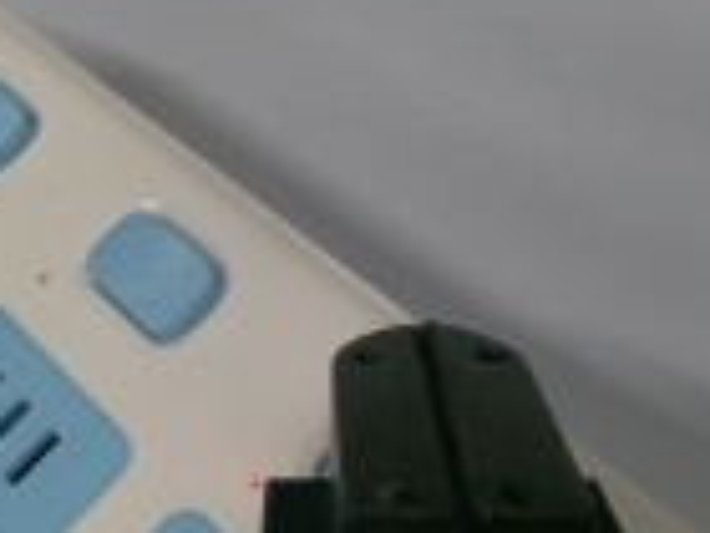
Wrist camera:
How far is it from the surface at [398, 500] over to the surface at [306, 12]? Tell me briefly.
12.9 cm or so.
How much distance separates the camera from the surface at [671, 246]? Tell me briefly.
Roughly 14.9 cm from the viewpoint.
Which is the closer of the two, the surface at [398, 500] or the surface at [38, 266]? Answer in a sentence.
The surface at [398, 500] is the nearer one.
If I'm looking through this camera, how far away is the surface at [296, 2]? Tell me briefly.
Roughly 19.1 cm.
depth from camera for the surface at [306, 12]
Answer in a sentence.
Its depth is about 19.0 cm.
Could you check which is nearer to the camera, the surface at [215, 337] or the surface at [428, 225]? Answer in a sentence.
The surface at [215, 337] sits closer.
